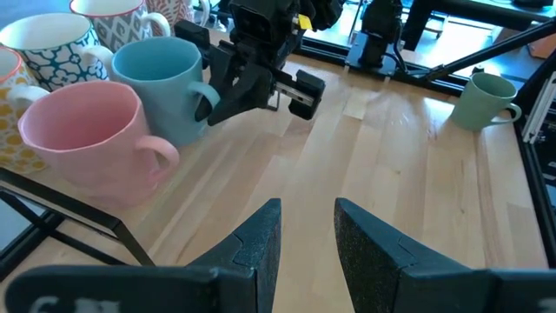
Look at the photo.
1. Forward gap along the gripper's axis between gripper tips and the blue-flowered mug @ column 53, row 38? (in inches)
8.4in
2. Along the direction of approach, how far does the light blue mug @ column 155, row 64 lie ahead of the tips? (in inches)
8.8in
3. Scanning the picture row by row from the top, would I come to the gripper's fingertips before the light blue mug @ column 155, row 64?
no
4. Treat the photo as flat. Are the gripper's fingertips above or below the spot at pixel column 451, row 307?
above
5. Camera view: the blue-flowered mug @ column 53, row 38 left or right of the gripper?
left
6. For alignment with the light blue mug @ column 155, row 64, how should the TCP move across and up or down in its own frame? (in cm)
left by 14.7cm / up by 4.9cm
